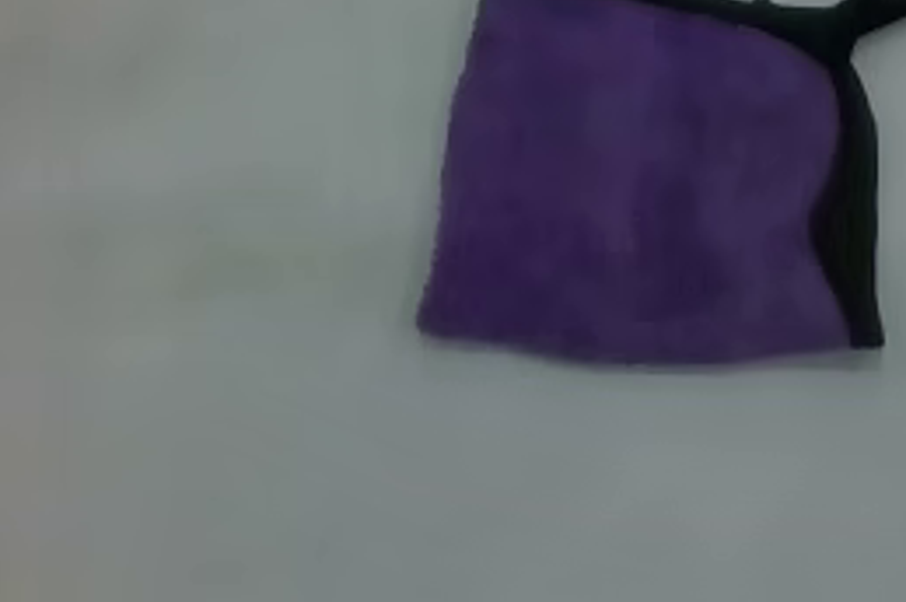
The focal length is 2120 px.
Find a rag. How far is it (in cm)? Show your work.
Position in the image: (655, 173)
Endpoints: (453, 110), (875, 178)
Size in pixels = sqrt((875 - 453)**2 + (178 - 110)**2) = 427 px
True size ~ 11.5 cm
Distance from the camera = focal length * true size / size in pixels = 2120 * 11.5 / 427 = 57.1 cm
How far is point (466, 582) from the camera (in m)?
0.51
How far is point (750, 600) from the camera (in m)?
0.51
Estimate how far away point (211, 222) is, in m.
0.56
